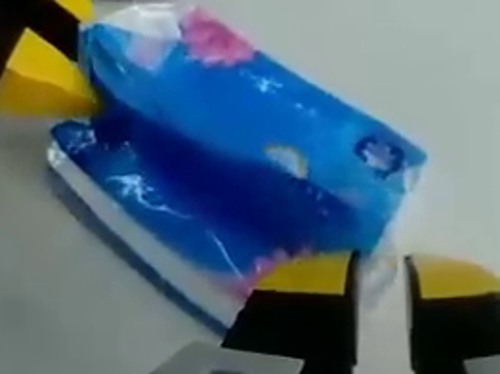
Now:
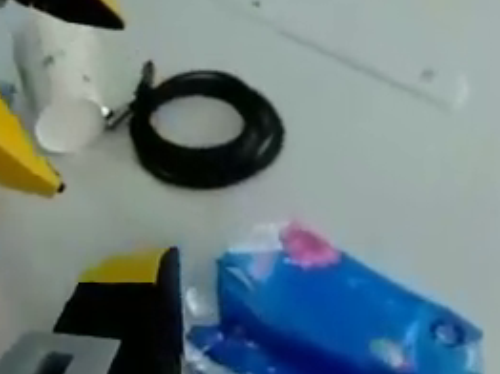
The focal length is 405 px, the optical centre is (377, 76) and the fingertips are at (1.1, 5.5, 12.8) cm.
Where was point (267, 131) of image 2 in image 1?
out of view
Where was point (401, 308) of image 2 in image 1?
[323, 119]
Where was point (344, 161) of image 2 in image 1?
out of view
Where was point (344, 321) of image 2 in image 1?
[243, 123]
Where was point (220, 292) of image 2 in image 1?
[93, 79]
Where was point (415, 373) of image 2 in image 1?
[321, 186]
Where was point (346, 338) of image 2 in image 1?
[241, 141]
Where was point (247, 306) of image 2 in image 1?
[119, 95]
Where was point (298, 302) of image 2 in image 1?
[189, 97]
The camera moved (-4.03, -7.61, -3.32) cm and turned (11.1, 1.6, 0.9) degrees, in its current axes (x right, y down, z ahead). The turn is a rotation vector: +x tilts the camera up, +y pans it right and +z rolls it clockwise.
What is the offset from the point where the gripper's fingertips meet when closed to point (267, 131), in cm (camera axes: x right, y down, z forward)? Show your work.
Same point in image 1: out of view, so can't triangulate
Depth ≈ 27.9 cm
Right of the camera ≈ -7.8 cm
Down from the camera ≈ 3.9 cm
From the fingertips = (right, down, depth) - fingertips = (-7.8, 3.9, 27.9) - (1.1, 5.5, 12.8) = (-8.9, -1.6, 15.1) cm
Between the fingers? no
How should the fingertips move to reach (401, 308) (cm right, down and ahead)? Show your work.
Same point in image 1: (323, 119)
Lens distortion: too large to triangulate
Depth ≈ 19.5 cm
Right of the camera ≈ 1.3 cm
Down from the camera ≈ 12.7 cm
From the fingertips = (right, down, depth) - fingertips = (1.3, 12.7, 19.5) - (1.1, 5.5, 12.8) = (0.2, 7.2, 6.7) cm
Between the fingers? no
